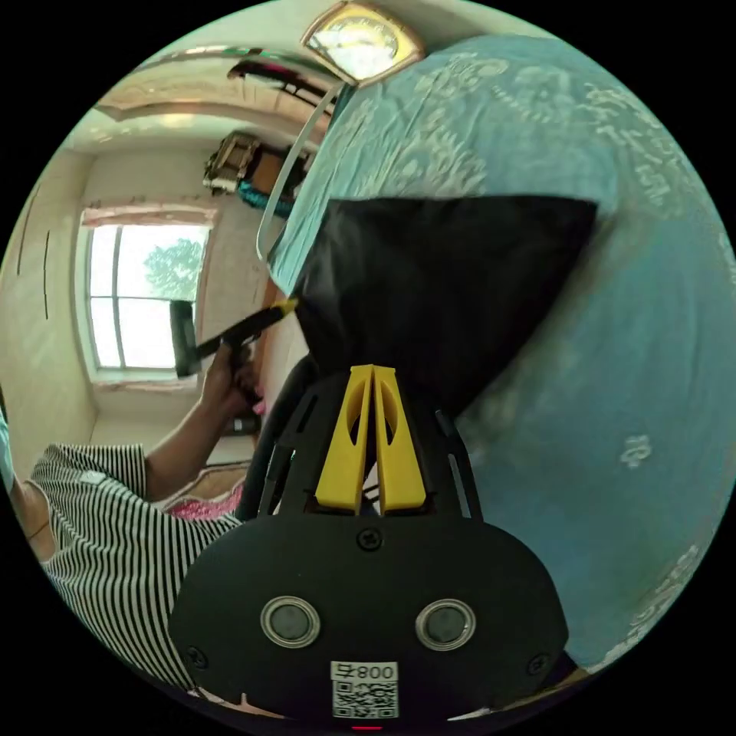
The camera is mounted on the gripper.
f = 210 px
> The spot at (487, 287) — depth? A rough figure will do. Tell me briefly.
About 17 cm.
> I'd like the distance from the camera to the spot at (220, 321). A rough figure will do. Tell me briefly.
Approximately 303 cm.
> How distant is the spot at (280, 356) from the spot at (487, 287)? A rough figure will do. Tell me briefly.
Roughly 297 cm.
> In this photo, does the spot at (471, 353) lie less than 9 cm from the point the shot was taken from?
No
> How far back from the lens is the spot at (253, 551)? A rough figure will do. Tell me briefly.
4 cm or so.
